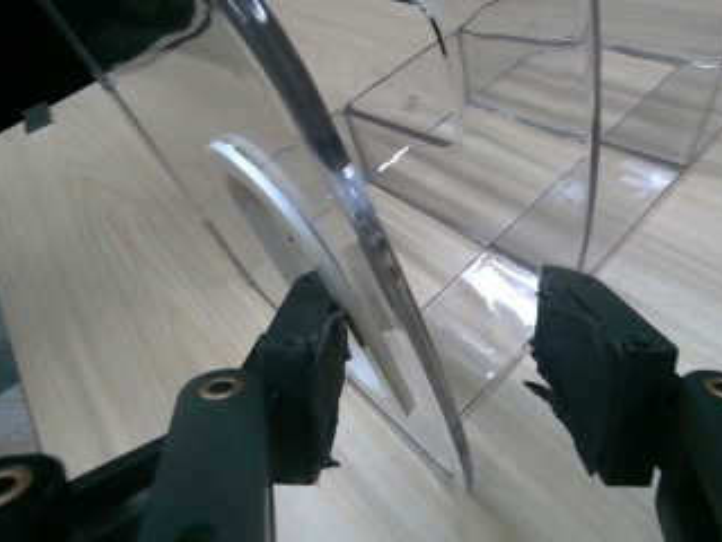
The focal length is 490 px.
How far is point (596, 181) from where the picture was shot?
207 millimetres

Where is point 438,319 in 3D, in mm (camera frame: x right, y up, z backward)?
(30, -18, -185)

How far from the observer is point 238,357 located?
7.96 inches

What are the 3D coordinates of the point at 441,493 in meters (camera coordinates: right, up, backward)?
(0.024, -0.067, -0.146)

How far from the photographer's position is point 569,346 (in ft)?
0.258

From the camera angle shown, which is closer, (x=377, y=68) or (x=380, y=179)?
(x=380, y=179)

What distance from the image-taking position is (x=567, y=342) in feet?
0.259

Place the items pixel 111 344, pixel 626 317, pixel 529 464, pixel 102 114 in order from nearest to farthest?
pixel 626 317, pixel 529 464, pixel 111 344, pixel 102 114

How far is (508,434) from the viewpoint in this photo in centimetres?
15.1

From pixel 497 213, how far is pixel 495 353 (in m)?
0.070

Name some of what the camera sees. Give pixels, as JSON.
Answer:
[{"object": "curved end wall", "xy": [371, 260]}]

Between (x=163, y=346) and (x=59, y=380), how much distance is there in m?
0.049

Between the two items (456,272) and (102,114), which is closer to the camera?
(456,272)

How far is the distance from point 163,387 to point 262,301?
0.052 metres

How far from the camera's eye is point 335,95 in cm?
31.6

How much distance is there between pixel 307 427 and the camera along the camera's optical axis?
0.074m

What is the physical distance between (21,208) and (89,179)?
0.046 metres

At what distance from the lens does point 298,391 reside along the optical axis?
72 mm
